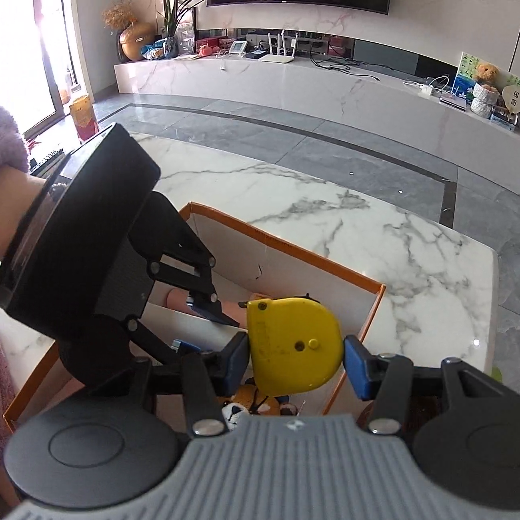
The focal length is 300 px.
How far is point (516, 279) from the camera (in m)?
0.942
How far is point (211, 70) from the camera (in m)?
1.633
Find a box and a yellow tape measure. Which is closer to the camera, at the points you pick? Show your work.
Box: at (254, 261), depth ≈ 31.1 cm
Yellow tape measure: at (297, 347), depth ≈ 12.5 cm
Compare the depths: 12.5 < 31.1
Closer: yellow tape measure
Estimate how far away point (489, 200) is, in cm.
123.6
